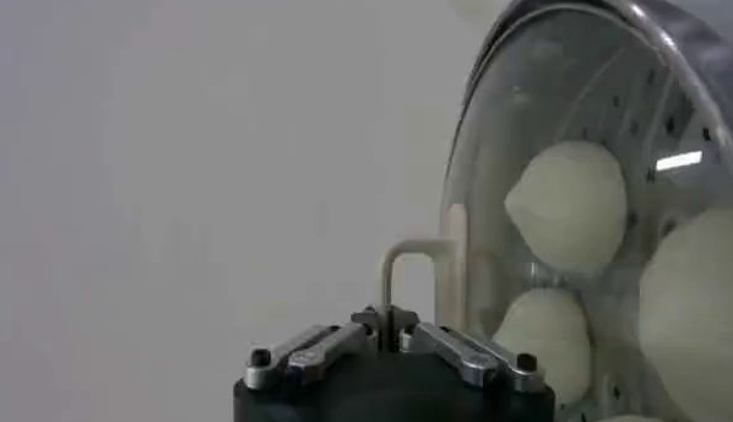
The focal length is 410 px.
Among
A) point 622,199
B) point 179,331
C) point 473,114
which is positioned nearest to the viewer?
point 622,199

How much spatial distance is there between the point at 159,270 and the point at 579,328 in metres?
0.48

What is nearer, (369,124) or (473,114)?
(473,114)

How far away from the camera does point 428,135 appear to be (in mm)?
527

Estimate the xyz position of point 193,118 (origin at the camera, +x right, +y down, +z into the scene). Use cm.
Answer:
(-22.8, -12.1, 52.8)

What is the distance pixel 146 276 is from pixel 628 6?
1.828 ft

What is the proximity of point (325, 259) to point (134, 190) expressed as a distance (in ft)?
0.87

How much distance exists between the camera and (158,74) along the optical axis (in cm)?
53.1

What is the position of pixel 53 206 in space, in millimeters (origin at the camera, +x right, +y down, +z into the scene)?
(-406, -6, 516)

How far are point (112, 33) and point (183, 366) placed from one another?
1.468ft

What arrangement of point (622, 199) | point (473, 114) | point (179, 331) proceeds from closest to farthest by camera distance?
point (622, 199) < point (473, 114) < point (179, 331)

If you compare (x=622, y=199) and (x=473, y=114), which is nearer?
(x=622, y=199)

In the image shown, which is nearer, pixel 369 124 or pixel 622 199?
pixel 622 199

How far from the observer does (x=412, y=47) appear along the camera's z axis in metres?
0.53

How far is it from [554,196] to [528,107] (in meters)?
0.06

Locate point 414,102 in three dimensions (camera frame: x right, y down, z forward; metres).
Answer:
(0.063, -0.141, 0.529)

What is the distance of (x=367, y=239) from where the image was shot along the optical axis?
522 mm

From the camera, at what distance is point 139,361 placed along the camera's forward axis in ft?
1.67

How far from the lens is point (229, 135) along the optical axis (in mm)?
527

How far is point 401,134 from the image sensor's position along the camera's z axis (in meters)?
0.53

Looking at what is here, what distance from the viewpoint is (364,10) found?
53.6 centimetres

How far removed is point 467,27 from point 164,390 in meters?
0.61

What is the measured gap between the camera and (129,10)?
0.54m
